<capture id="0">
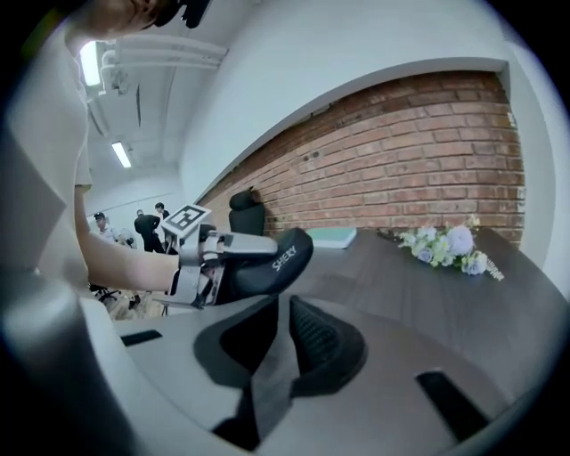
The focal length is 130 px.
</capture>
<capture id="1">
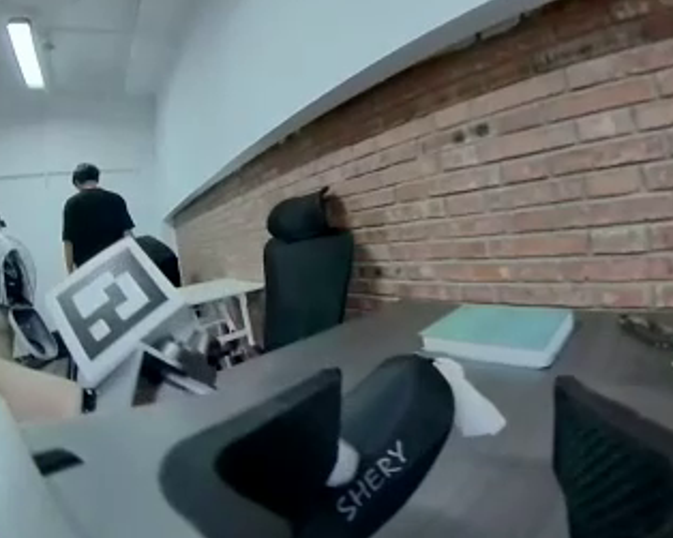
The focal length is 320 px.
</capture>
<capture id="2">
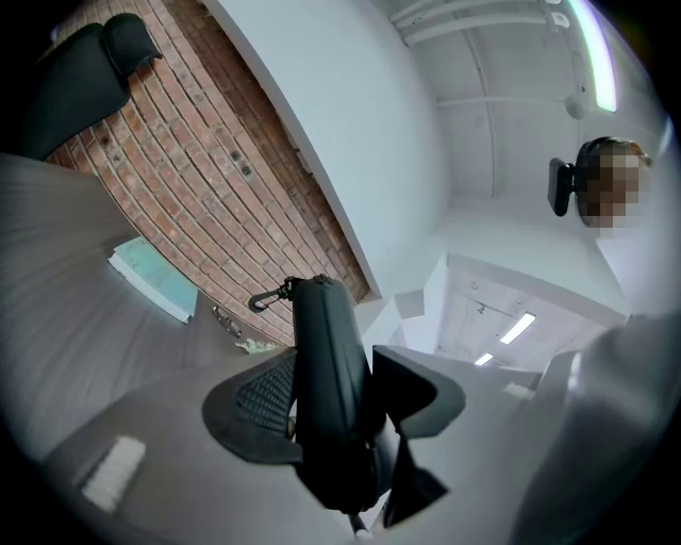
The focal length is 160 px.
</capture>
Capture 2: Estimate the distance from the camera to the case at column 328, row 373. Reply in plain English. It's 93mm away.
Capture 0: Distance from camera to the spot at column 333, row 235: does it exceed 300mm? yes
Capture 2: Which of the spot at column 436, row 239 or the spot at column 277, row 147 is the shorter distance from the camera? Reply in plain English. The spot at column 277, row 147 is the nearer one.
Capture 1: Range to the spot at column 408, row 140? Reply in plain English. Estimated at 857mm.
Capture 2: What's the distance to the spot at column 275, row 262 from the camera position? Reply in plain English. Roughly 699mm from the viewpoint.
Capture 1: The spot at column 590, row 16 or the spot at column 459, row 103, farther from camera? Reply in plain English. It's the spot at column 459, row 103.
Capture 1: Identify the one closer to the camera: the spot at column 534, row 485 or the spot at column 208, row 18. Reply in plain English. The spot at column 534, row 485 is nearer.
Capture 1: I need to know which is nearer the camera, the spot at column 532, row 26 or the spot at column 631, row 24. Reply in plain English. The spot at column 631, row 24 is the nearer one.
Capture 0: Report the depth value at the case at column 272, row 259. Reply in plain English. About 180mm.
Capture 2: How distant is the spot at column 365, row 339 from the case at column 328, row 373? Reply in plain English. ~1062mm
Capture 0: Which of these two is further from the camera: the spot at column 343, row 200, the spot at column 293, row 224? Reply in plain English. The spot at column 293, row 224 is deeper.
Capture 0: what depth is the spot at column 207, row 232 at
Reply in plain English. About 183mm from the camera.
